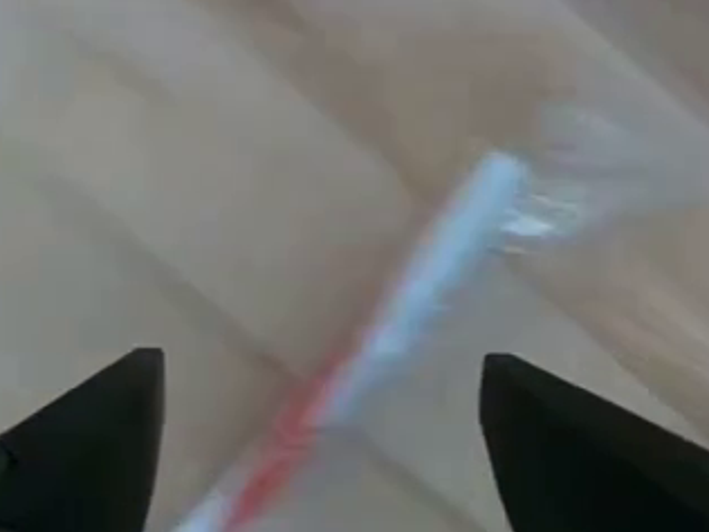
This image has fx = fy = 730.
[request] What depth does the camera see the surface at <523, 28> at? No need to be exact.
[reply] Approx. 141 millimeters.
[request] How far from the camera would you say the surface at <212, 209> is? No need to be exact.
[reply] Approx. 144 millimeters.
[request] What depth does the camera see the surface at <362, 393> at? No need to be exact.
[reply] Approx. 152 millimeters.
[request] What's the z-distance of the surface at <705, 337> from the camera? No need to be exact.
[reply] Approx. 152 millimeters.
